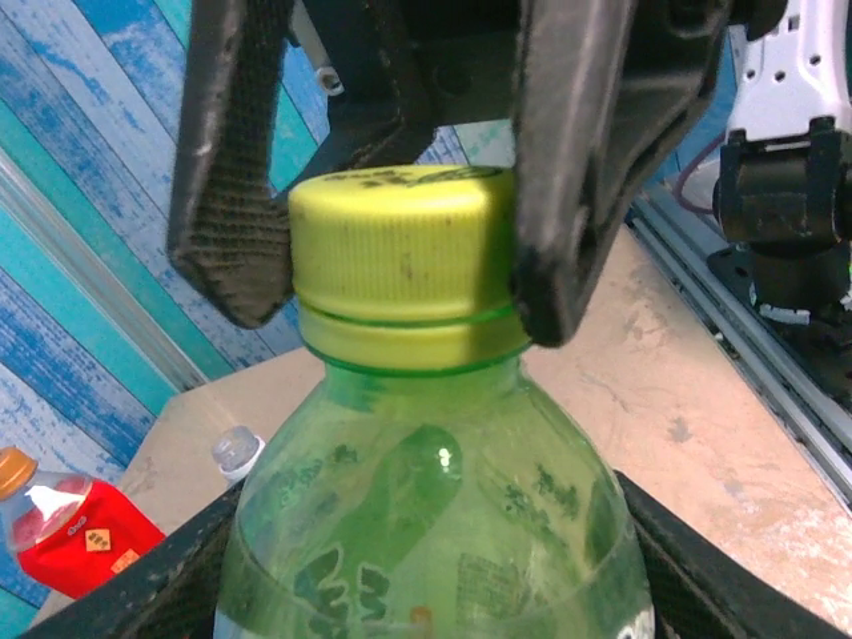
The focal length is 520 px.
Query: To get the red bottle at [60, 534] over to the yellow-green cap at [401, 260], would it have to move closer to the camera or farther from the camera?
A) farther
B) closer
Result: B) closer
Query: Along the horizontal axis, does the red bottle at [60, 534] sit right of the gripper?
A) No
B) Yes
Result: A) No
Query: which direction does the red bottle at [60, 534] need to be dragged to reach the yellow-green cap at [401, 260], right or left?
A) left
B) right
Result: B) right
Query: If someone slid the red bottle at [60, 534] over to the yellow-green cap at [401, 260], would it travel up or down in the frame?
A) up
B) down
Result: A) up
